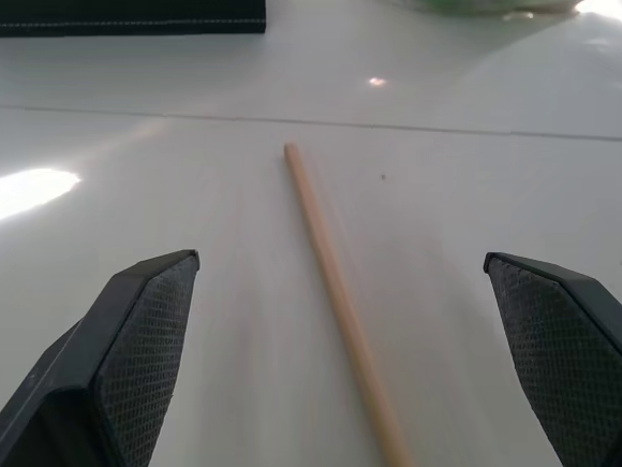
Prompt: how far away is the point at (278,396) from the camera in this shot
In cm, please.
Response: 13.7 cm.

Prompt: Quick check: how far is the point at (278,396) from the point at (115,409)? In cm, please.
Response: 8.3 cm.

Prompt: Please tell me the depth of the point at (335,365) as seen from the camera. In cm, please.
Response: 14.5 cm.

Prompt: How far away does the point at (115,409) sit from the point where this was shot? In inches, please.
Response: 2.4 in.

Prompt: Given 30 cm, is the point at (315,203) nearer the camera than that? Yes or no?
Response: Yes.

